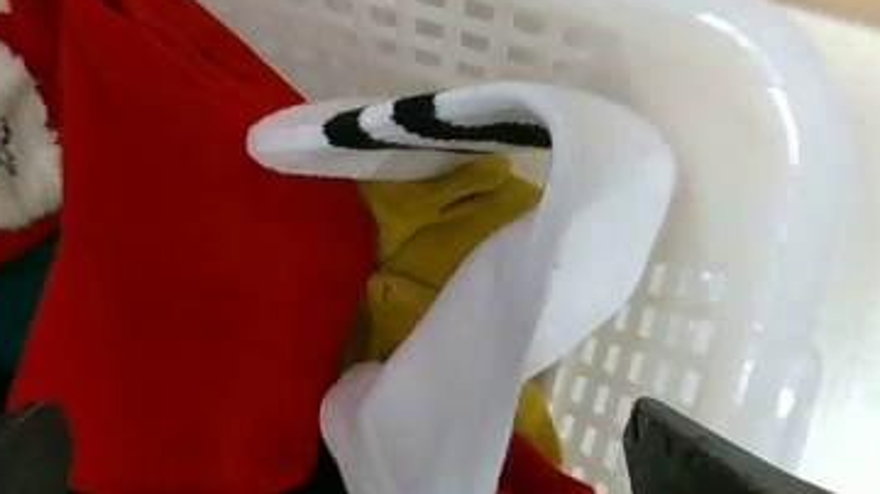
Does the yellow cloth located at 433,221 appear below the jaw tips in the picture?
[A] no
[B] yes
A
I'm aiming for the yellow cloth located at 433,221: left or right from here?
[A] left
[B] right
B
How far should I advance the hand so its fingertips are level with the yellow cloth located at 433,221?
3 inches.
